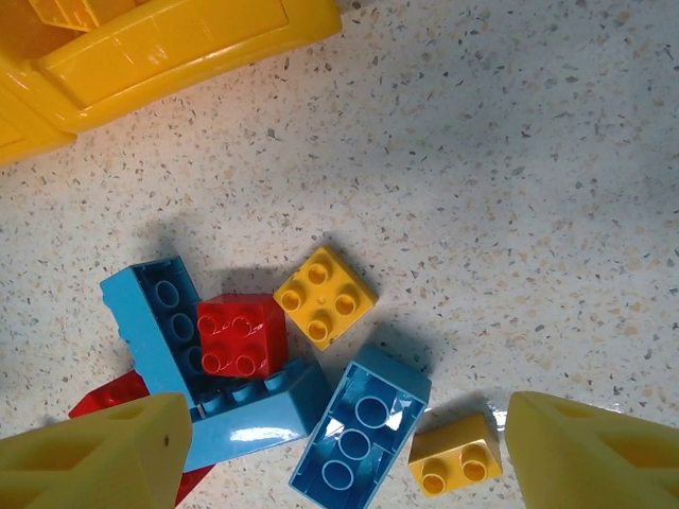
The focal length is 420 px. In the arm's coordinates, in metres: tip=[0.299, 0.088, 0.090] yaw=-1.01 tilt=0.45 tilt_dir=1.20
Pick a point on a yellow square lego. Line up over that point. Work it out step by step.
Yellow square lego: pixel (324, 297)
Spot straight below the gripper: (401, 322)
Gap right in the picture ~ -0.029 m
Gap up in the picture ~ 0.011 m
Picture right, in the arm's axes = (cos(yaw), sin(yaw)) = (cos(-1.01), sin(-1.01)) = (0.532, -0.847)
Picture up, in the arm's axes = (-sin(yaw), cos(yaw)) = (0.847, 0.532)
Move = gap right * picture right + gap up * picture up = -0.029 * (0.532, -0.847) + 0.011 * (0.847, 0.532) = (-0.006, 0.030) m
New position = tip + move = (0.299, 0.088) + (-0.006, 0.030) = (0.293, 0.118) m
Length of the move = sqrt((-0.006)**2 + 0.030**2) = 0.031 m
Already lined up (within 0.02 m)? 0.031 >= 0.02, so no
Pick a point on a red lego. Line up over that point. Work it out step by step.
Red lego: pixel (241, 328)
Spot straight below the gripper: (401, 322)
Gap right in the picture ~ -0.062 m
Gap up in the picture ~ 0.000 m
Picture right, in the arm's axes = (cos(yaw), sin(yaw)) = (cos(-1.01), sin(-1.01)) = (0.532, -0.847)
Picture up, in the arm's axes = (-sin(yaw), cos(yaw)) = (0.847, 0.532)
Move = gap right * picture right + gap up * picture up = -0.062 * (0.532, -0.847) + 0.000 * (0.847, 0.532) = (-0.033, 0.053) m
New position = tip + move = (0.299, 0.088) + (-0.033, 0.053) = (0.266, 0.141) m
Length of the move = sqrt((-0.033)**2 + 0.053**2) = 0.062 m
Already lined up (within 0.02 m)? 0.062 >= 0.02, so no
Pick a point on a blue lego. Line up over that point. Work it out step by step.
Blue lego: pixel (373, 413)
Spot straight below the gripper: (401, 322)
Gap right in the picture ~ -0.007 m
Gap up in the picture ~ -0.031 m
Picture right, in the arm's axes = (cos(yaw), sin(yaw)) = (cos(-1.01), sin(-1.01)) = (0.532, -0.847)
Picture up, in the arm's axes = (-sin(yaw), cos(yaw)) = (0.847, 0.532)
Move = gap right * picture right + gap up * picture up = -0.007 * (0.532, -0.847) + (-0.031) * (0.847, 0.532) = (-0.030, -0.011) m
New position = tip + move = (0.299, 0.088) + (-0.030, -0.011) = (0.269, 0.077) m
Length of the move = sqrt((-0.030)**2 + (-0.011)**2) = 0.032 m
Already lined up (within 0.02 m)? 0.032 >= 0.02, so no
